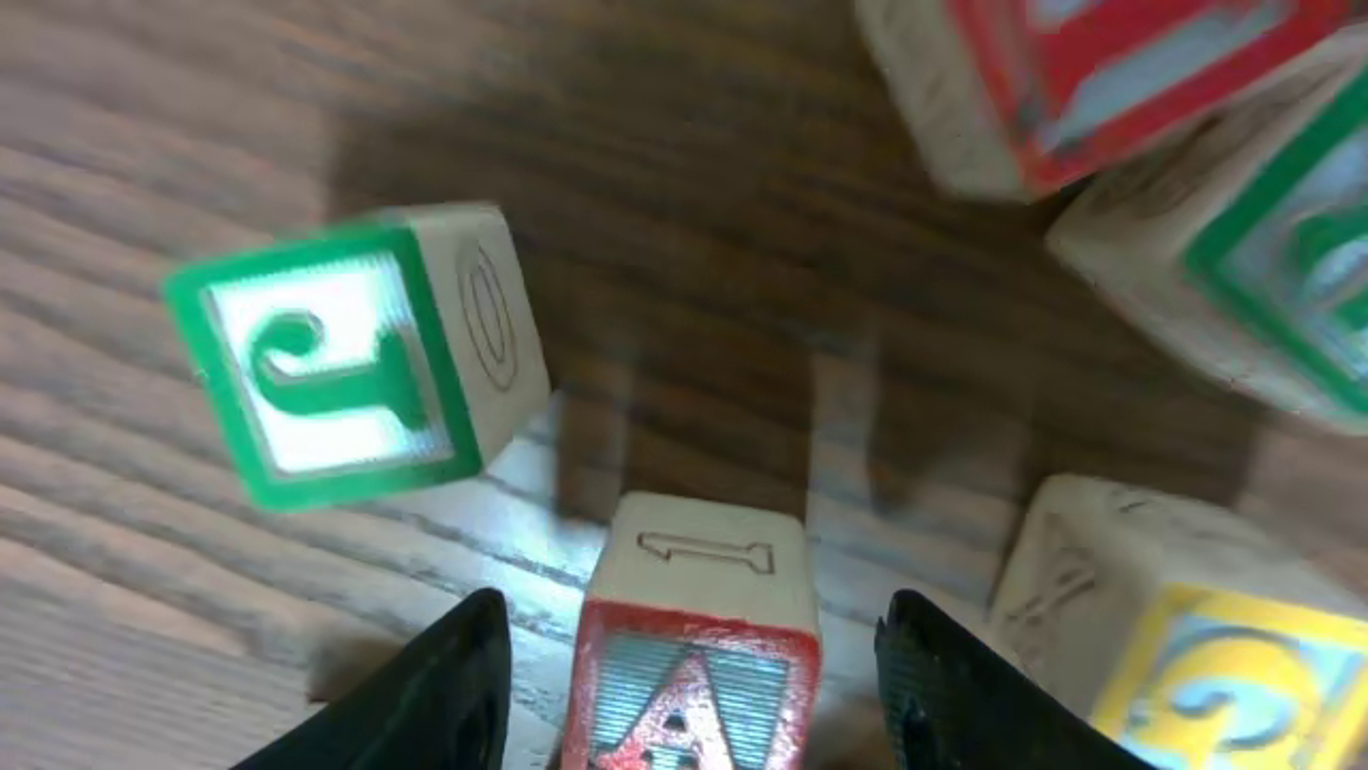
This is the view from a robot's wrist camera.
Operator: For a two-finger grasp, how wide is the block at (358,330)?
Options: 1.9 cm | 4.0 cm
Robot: 4.0 cm
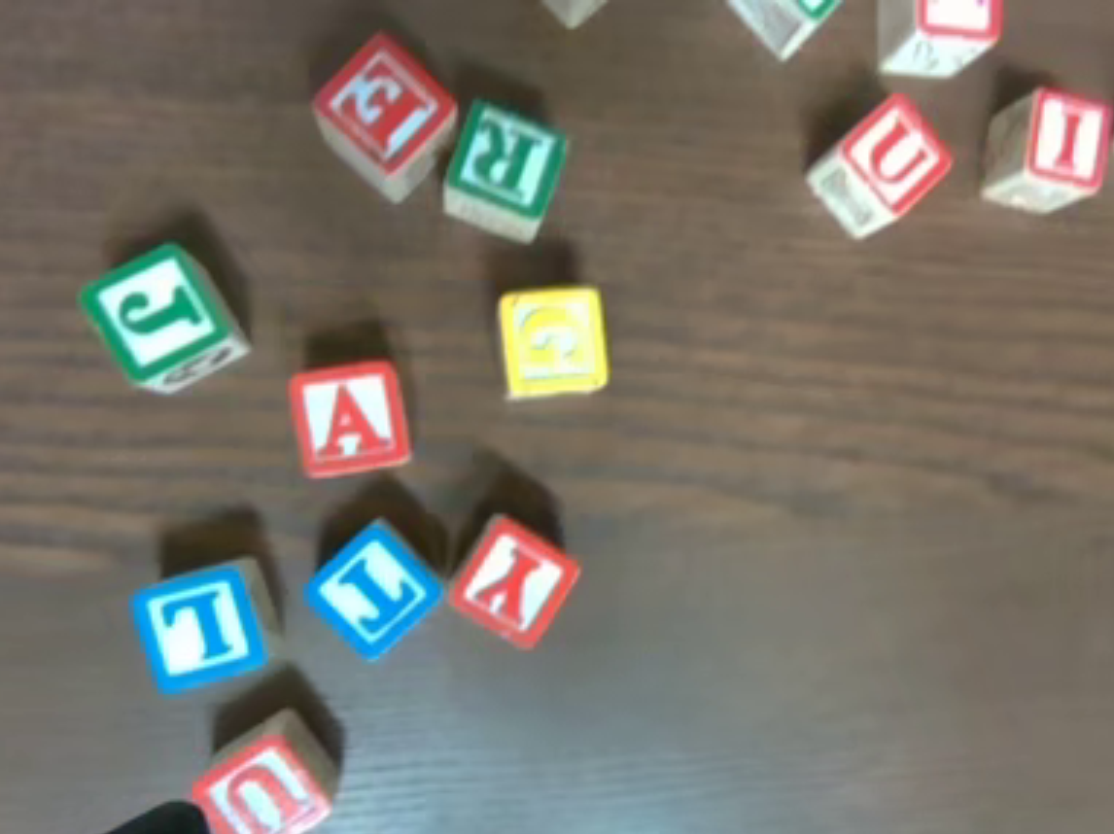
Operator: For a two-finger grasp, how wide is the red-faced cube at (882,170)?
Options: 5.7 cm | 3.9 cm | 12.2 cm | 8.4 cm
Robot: 3.9 cm
